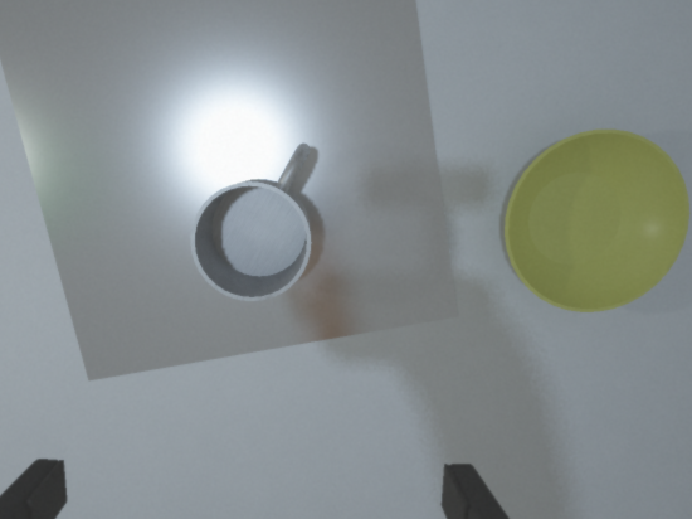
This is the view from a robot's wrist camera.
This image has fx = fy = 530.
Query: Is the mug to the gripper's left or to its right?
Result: left
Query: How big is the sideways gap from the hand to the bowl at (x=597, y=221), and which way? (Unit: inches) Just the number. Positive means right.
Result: +10.1
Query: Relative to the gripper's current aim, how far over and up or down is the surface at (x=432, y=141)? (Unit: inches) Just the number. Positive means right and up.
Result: +4.6, +3.6
